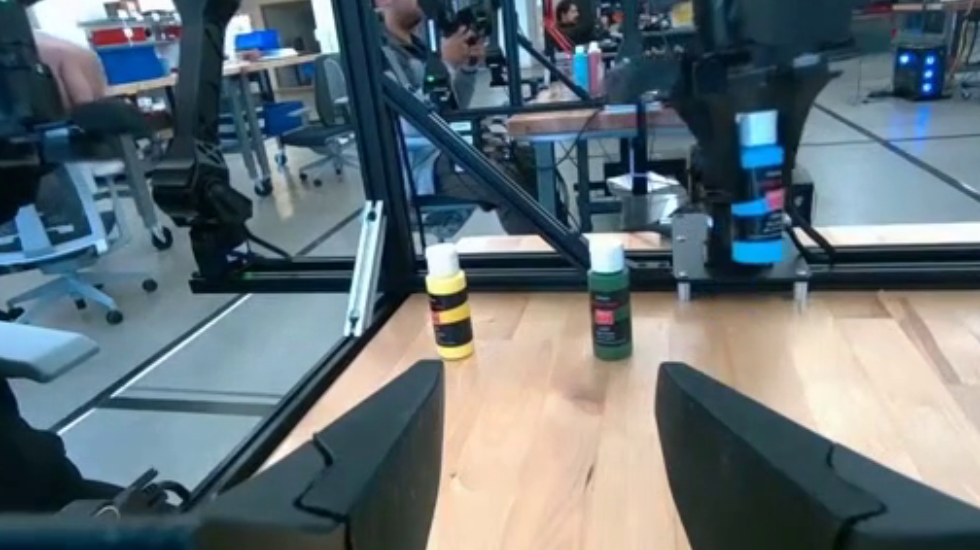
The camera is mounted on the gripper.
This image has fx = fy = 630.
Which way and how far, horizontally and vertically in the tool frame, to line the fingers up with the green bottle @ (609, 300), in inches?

You'd move 3.0 inches to the right and 5.4 inches down.

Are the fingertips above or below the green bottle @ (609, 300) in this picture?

In the picture, the fingertips are below the green bottle @ (609, 300).

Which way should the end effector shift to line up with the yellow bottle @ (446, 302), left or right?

Left, no doubt.

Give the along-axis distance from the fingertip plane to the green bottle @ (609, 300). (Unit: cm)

37.4 centimeters from the fingertips.

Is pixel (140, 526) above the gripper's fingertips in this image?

No.

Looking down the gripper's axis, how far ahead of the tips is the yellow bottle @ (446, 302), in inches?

Roughly 15.8 inches ahead of the tips.

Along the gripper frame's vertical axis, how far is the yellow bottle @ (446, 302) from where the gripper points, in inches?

Go 5.9 inches down.

